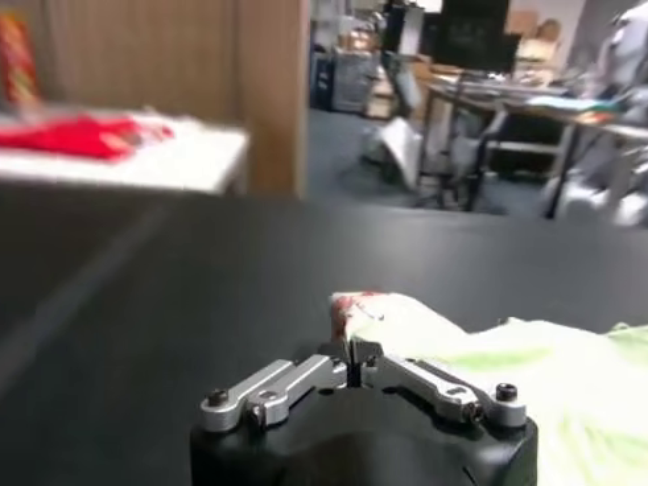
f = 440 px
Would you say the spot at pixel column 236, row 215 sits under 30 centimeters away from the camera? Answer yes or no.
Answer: no
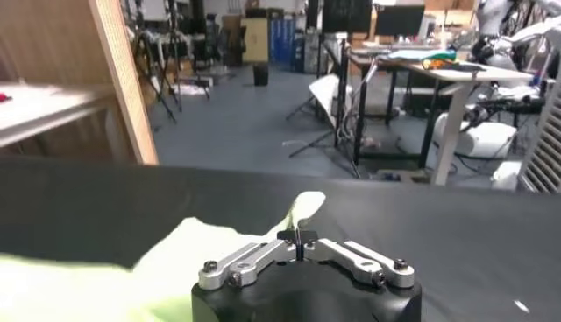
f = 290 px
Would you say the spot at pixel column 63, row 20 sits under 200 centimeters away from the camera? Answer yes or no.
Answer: yes
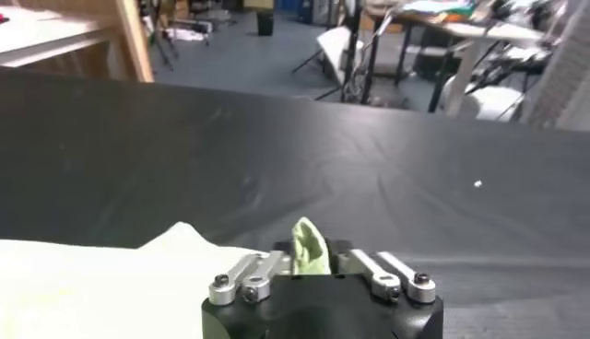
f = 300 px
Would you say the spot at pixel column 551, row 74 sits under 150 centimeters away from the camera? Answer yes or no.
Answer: yes
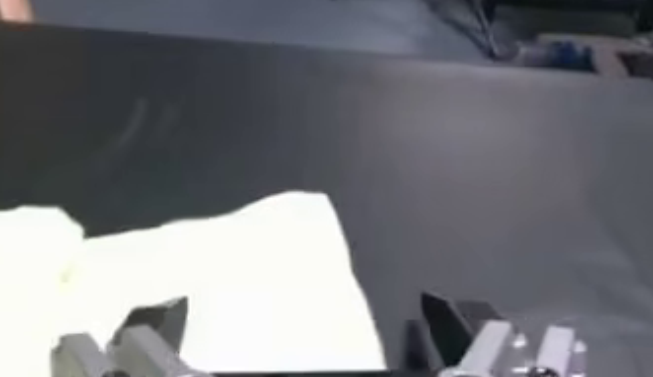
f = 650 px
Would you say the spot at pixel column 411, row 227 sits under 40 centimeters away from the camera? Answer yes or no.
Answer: yes
